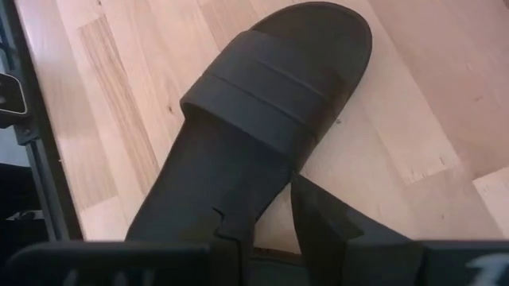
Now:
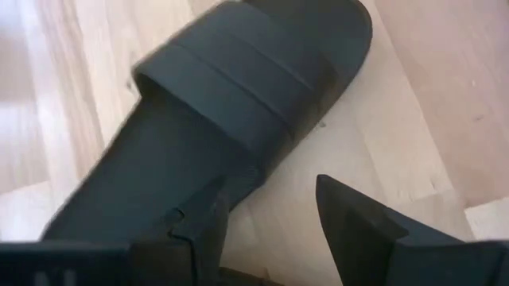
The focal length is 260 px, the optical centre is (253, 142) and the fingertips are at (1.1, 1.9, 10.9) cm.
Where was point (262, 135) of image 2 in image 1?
[290, 140]
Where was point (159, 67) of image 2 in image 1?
[202, 95]
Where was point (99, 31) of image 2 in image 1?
[139, 66]
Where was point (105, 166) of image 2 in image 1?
[163, 180]
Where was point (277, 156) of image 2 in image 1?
[305, 155]
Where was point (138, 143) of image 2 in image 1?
[190, 156]
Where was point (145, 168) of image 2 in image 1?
[198, 177]
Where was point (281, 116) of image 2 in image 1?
[302, 122]
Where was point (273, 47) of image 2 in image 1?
[288, 65]
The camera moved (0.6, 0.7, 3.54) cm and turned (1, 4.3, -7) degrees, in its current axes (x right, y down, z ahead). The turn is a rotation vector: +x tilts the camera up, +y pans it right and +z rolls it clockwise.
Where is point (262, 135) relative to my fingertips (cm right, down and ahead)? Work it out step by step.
Same point in image 1: (290, 140)
Lens distortion: small
With the camera's turn undone = (290, 140) rotated by (-1, -4.3, 7) degrees = (270, 148)
Parallax in y = 148 − 135 = 13 px
Pixels from centre = 148 − 142 = 6 px
Depth = (focal length × move down − pixels from centre × move ahead) ÷ parallax = (260 × 0.7 − 6 × 3.54) ÷ 13 = (182 − 21.24) ÷ 13 = 160.76 ÷ 13 = 12.4 cm
Right of the camera = (x − centre x) × depth ÷ focal length = (262 − 253) × 12.4 ÷ 260 = 0.4 cm
Down from the camera = (y − centre y) × depth ÷ focal length = (135 − 142) × 12.4 ÷ 260 = -0.3 cm
From the fingertips = (right, down, depth) − fingertips = (0.4, -0.3, 12.4) − (1.1, 1.9, 10.9) = (-0.7, -2.2, 1.5) cm
Between the fingers? no
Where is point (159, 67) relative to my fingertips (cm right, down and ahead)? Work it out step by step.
Same point in image 1: (202, 95)
Lens distortion: small
With the camera's turn undone = (202, 95) rotated by (-1, -4.3, 7) degrees = (188, 92)
Parallax in x = 188 − 159 = 29 px
Pixels from centre = 188 − 253 = -65 px
Depth = (focal length × move right − pixels from centre × move ahead) ÷ parallax = (260 × 0.6 − (-65) × 3.54) ÷ 29 = (156 − (-230.1)) ÷ 29 = 386.1 ÷ 29 = 13.3 cm
Right of the camera = (x − centre x) × depth ÷ focal length = (159 − 253) × 13.3 ÷ 260 = -4.8 cm
Down from the camera = (y − centre y) × depth ÷ focal length = (67 − 142) × 13.3 ÷ 260 = -3.8 cm
From the fingertips = (right, down, depth) − fingertips = (-4.8, -3.8, 13.3) − (1.1, 1.9, 10.9) = (-5.9, -5.7, 2.4) cm
Between the fingers? no
